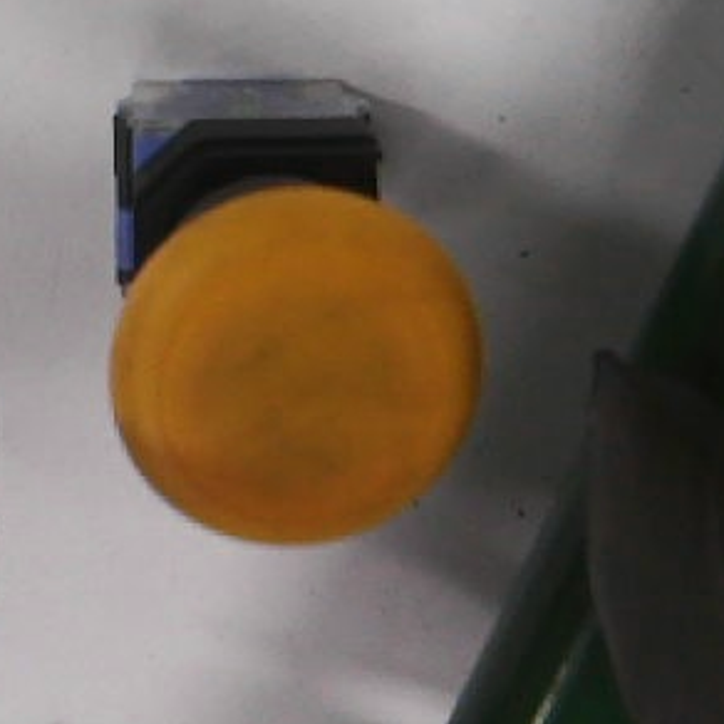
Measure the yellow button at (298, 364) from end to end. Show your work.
Real span ~ 3.8 cm
Endpoints: (112, 364), (479, 364)
Span in the image = 479 - 112 = 367 px
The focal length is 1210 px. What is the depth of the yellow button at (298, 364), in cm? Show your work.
Distance from the camera = focal length * real span / span in the image = 1210 * 3.8 / 367 = 12.5 cm
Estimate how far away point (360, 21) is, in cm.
19.2
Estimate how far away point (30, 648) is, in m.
0.217
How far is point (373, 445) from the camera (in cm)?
12.6
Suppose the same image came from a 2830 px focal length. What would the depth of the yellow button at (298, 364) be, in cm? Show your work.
Distance from the camera = focal length * real span / span in the image = 2830 * 3.8 / 367 = 29.3 cm
